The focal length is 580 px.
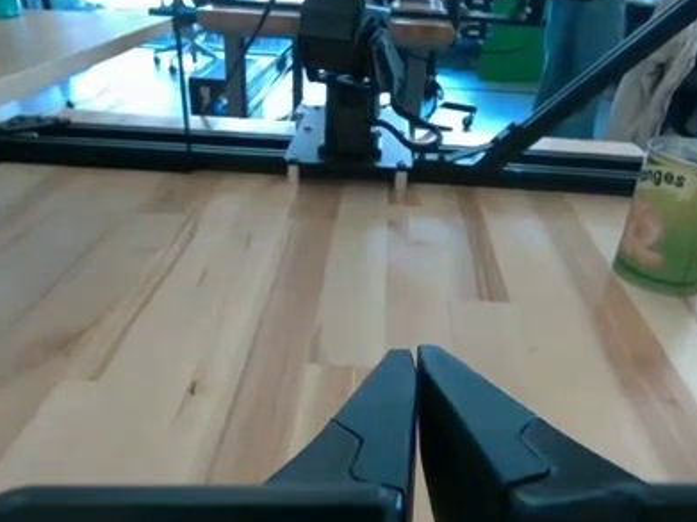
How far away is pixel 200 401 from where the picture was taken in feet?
0.995

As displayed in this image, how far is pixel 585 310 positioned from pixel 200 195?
34.4cm

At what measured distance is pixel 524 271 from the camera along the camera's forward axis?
1.427 feet

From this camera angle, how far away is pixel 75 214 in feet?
1.609

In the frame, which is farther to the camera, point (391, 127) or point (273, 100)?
point (273, 100)

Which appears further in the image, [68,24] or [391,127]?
[391,127]

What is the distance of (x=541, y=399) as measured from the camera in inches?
12.30

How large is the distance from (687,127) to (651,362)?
1.920 meters

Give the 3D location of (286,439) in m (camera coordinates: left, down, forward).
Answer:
(0.031, 0.088, 0.283)

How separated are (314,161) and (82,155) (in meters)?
0.236

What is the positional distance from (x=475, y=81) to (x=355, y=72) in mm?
3213

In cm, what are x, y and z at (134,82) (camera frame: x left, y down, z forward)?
(122.9, -102.4, 334.7)

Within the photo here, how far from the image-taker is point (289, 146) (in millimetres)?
629

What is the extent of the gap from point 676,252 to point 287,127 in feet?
1.453

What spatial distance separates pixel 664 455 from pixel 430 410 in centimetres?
25.3

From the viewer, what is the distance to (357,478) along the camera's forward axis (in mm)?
60

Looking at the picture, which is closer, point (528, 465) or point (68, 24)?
point (528, 465)

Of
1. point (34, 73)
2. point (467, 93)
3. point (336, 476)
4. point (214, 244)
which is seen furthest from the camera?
point (467, 93)

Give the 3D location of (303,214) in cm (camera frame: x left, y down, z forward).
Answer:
(3.9, -4.0, 50.9)

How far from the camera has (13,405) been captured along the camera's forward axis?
0.965 feet

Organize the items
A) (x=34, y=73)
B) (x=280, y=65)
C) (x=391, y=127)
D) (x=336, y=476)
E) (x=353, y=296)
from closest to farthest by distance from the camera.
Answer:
1. (x=336, y=476)
2. (x=34, y=73)
3. (x=353, y=296)
4. (x=391, y=127)
5. (x=280, y=65)

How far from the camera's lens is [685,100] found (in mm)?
1862

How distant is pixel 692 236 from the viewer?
1.275 feet
